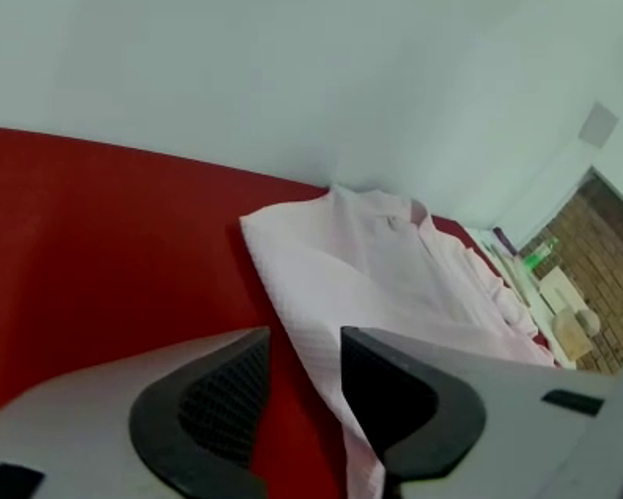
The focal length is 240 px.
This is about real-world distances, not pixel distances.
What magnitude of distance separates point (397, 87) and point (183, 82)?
22.3 centimetres

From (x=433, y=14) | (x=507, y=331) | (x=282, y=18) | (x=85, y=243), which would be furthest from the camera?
(x=507, y=331)

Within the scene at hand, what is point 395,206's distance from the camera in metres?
0.365

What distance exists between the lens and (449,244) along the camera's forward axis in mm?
411

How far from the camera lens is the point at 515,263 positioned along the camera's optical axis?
2.672ft

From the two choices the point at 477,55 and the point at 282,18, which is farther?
the point at 477,55

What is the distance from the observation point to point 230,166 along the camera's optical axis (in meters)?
0.221

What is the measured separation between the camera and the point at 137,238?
4.90 inches

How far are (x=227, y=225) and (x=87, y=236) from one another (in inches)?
3.69

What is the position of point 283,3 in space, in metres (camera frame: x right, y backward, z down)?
(-0.020, -0.121, -0.182)

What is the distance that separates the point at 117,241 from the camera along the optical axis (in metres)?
0.115

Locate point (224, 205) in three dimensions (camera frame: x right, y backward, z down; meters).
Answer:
(-0.071, -0.183, -0.035)

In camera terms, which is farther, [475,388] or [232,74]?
[232,74]

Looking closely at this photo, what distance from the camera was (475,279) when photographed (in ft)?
1.206

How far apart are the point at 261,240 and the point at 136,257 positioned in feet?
0.263

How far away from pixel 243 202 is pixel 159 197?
0.229ft

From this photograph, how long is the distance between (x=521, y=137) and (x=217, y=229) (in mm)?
745

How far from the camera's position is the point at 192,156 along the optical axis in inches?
7.66

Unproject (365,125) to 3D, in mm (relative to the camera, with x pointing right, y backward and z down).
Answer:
(65, -252, -145)

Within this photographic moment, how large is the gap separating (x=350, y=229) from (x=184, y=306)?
0.168m

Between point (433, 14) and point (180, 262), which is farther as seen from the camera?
point (433, 14)

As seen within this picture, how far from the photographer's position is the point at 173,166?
178 mm

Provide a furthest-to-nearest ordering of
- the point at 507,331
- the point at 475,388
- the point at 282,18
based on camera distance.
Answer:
the point at 507,331 → the point at 282,18 → the point at 475,388
